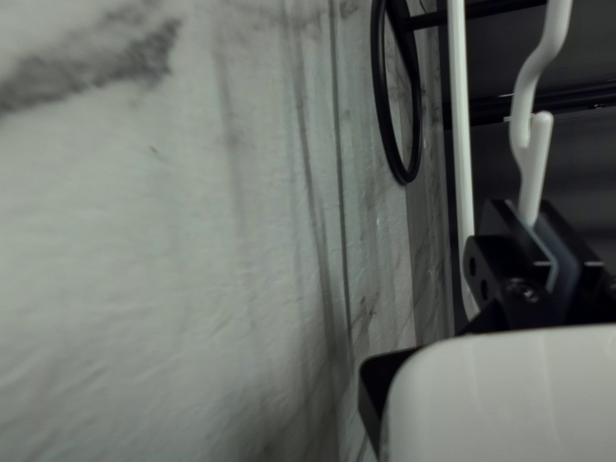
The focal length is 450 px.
Estimate the camera's range to the spot at x=39, y=336. 77 mm
The spot at x=13, y=393 vs the spot at x=290, y=111: is the first one farther from the camera? Return a boolean. false
Estimate, in the real 3D scene, the distance from the spot at x=39, y=336 to the spot at x=508, y=190. 797 mm
Which of the two, the spot at x=573, y=76 or the spot at x=70, y=180, is further from the camera? the spot at x=573, y=76
